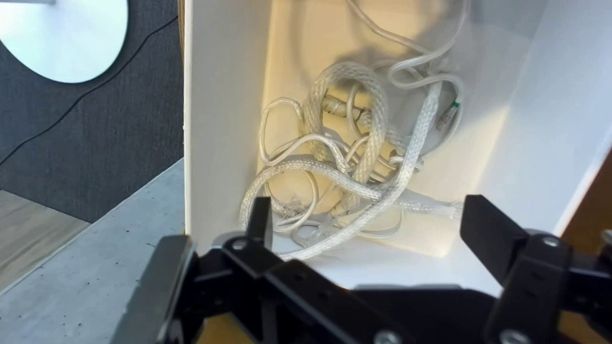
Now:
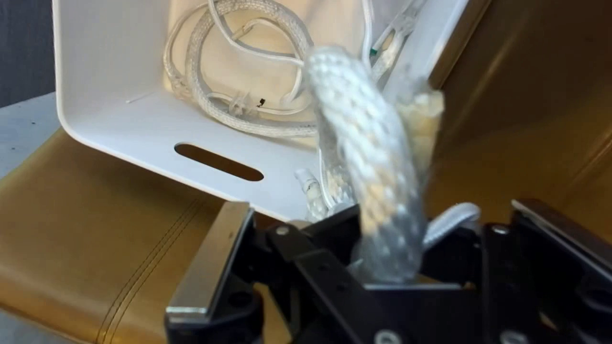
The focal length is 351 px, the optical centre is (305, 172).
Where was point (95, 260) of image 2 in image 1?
out of view
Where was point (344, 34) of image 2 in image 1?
[427, 153]
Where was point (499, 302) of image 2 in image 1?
on the gripper
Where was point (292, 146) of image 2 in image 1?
[384, 255]
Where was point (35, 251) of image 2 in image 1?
out of view
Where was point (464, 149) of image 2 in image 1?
[564, 241]
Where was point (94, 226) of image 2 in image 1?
out of view
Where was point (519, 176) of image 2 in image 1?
out of view
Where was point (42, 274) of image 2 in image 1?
out of view
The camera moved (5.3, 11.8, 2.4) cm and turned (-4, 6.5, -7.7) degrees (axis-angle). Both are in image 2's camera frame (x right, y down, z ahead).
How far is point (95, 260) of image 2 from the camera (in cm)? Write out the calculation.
In image 1: out of view, so can't triangulate
Depth by eye ~ 31.2 cm
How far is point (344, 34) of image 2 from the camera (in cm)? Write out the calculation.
In image 1: (427, 153)
Lens distortion: small
Without the rotation = (427, 153) rotated by (4, -6.5, 7.7) degrees = (387, 143)
Parallax in y = 143 - 34 = 109 px
Pixels from centre = 143 - 172 = -29 px
Depth = (focal length * move down - pixels from centre * move ahead) / parallax = (351 * 11.8 - (-29) * 2.4) / 109 = (4141.8 - (-69.6)) / 109 = 4211.4 / 109 = 38.6 cm
